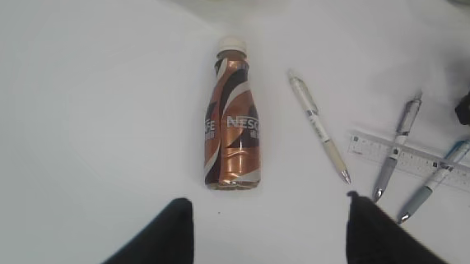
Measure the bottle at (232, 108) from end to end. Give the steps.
Actual span: about 16.4 cm
Edge pixels: (232, 37), (232, 188)
Span in the image = 188 - 37 = 151 px
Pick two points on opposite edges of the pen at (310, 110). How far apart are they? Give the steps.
Actual span: about 14.9 cm
Edge pixels: (289, 69), (348, 182)
Span in the image = sqrt((348 - 289)^2 + (182 - 69)^2) = 127 px
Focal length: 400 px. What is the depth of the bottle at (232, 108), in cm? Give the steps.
Depth = focal length * actual span / span in the image = 400 * 16.4 / 151 = 43.4 cm
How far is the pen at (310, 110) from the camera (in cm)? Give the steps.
Depth = focal length * actual span / span in the image = 400 * 14.9 / 127 = 46.9 cm
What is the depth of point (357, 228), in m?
0.107
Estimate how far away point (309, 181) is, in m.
0.461
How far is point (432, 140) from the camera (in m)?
0.498
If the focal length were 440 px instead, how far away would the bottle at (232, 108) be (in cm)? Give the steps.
Depth = focal length * actual span / span in the image = 440 * 16.4 / 151 = 47.8 cm
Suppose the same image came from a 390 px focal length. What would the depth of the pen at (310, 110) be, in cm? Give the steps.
Depth = focal length * actual span / span in the image = 390 * 14.9 / 127 = 45.8 cm
